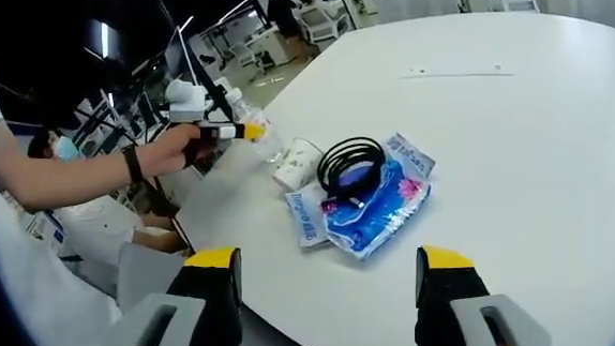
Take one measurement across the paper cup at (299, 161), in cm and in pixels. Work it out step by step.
True span ≈ 8.7 cm
Edges: (285, 190), (310, 143)
Span in the image = √((310 − 285)² + (190 − 143)²) = 53 px
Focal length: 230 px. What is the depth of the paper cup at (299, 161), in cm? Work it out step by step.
Depth = focal length × true span ÷ span in the image = 230 × 8.7 ÷ 53 = 37.8 cm
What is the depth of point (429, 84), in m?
0.453
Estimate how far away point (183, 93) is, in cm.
31.6
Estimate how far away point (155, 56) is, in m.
3.869
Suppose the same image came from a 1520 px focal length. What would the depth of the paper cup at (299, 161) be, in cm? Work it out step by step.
Depth = focal length × true span ÷ span in the image = 1520 × 8.7 ÷ 53 = 249.5 cm
